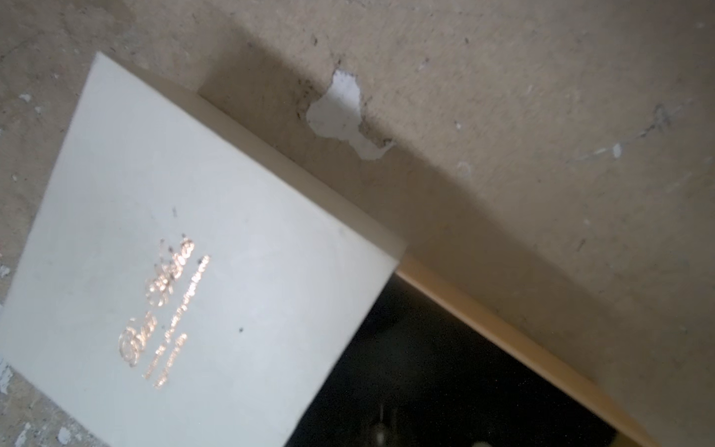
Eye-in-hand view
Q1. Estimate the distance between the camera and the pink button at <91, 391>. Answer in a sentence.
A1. I can't find the pink button in this picture.

Q2. Estimate depth: point <35, 440>. Tell me briefly.
A2. Depth: 153mm.

Q3. Point to the white sleeve, then give the depth in millimeters.
A3. <188, 284>, 89mm

Q4. What's the depth of point <463, 159> in this frame? Tell me briefly.
A4. Roughly 107mm from the viewpoint.

